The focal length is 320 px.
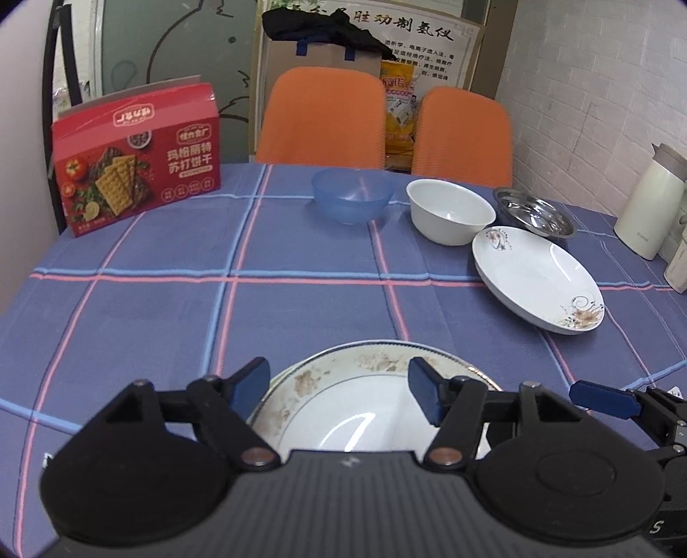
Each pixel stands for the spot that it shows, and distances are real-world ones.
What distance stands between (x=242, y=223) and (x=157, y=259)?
4.25 inches

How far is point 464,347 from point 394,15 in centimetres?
132.9

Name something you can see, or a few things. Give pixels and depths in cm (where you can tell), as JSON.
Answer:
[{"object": "blue plastic bowl", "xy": [352, 193]}, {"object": "red cracker box", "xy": [138, 172], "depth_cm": 30.7}, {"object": "white flowered deep plate", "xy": [537, 279], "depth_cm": 34.3}, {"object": "steel bowl", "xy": [535, 213], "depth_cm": 43.7}, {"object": "gold-rimmed plate", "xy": [344, 412], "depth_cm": 19.0}, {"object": "white bowl", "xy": [449, 210]}]

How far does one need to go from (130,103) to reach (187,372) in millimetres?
332

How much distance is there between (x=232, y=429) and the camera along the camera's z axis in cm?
6.9

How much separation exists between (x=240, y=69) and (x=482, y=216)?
1264mm

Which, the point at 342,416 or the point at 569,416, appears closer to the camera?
the point at 569,416

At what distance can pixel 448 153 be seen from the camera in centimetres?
90.8

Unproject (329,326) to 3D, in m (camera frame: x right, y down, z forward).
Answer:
(-0.020, 0.033, 0.255)

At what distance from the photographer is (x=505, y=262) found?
13.99 inches

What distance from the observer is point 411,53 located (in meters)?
1.06

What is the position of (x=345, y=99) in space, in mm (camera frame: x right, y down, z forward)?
(-27, -518, 785)

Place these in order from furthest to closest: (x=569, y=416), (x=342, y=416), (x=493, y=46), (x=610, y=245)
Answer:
(x=493, y=46) > (x=610, y=245) > (x=342, y=416) > (x=569, y=416)

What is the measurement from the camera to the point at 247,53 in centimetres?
102.4

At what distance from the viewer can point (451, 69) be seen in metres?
1.11

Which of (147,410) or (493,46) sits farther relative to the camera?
(493,46)

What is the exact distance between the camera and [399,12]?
928mm

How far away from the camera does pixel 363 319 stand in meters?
0.27
